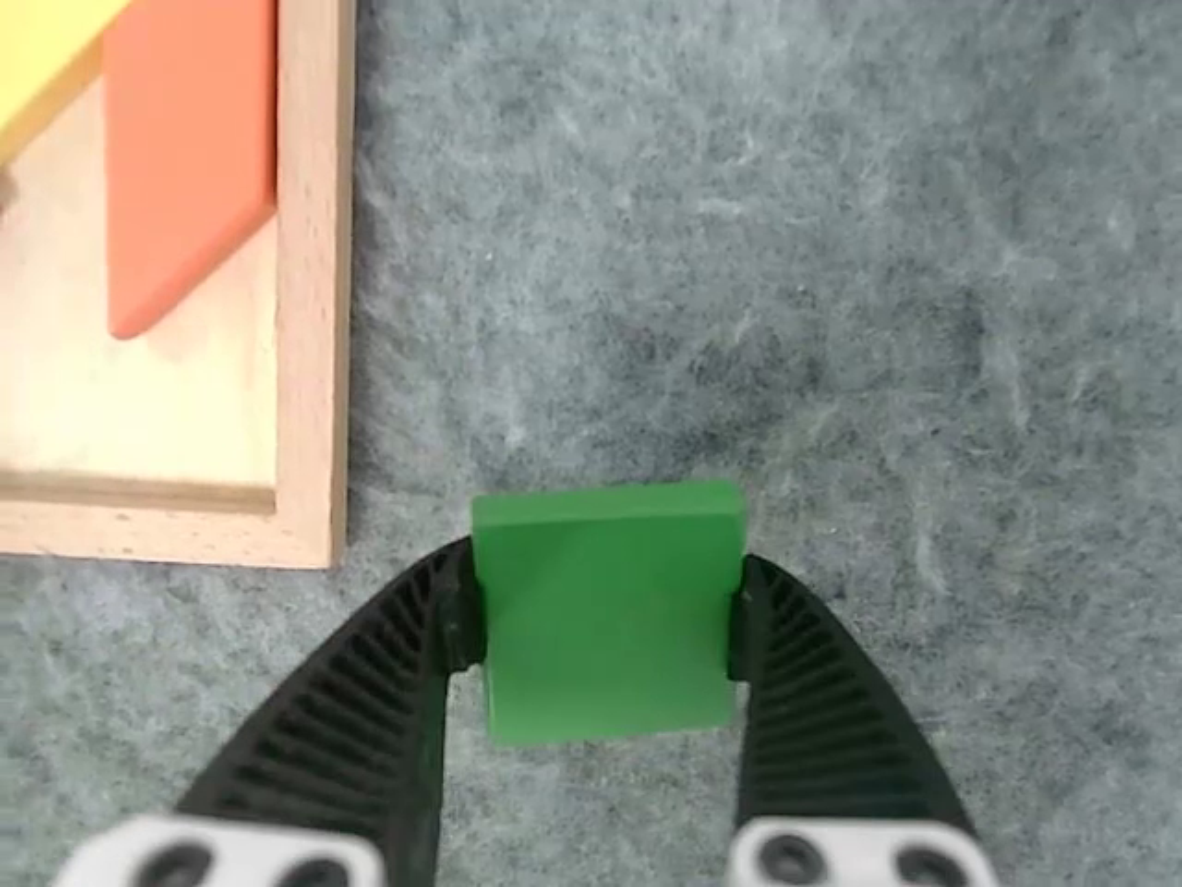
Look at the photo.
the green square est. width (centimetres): 3.7
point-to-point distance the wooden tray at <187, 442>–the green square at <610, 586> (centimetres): 8.5
